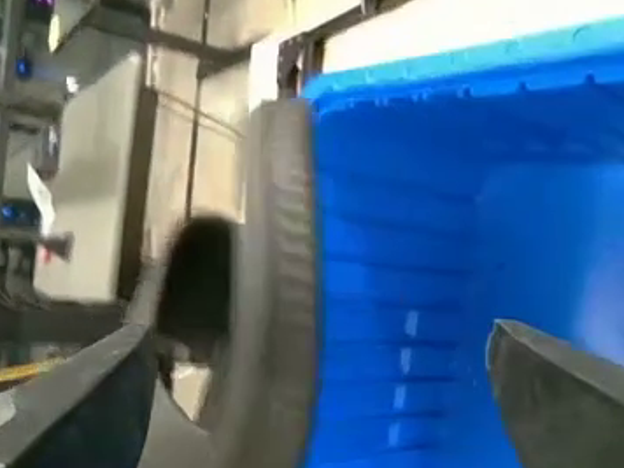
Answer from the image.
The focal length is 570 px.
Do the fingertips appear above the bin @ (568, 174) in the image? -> no
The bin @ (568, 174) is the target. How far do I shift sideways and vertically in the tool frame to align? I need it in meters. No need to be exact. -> right: 0.21 meters; down: 0.05 meters
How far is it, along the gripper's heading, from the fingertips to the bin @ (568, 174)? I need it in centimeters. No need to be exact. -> around 33 centimeters
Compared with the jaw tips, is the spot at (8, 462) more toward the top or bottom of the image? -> bottom
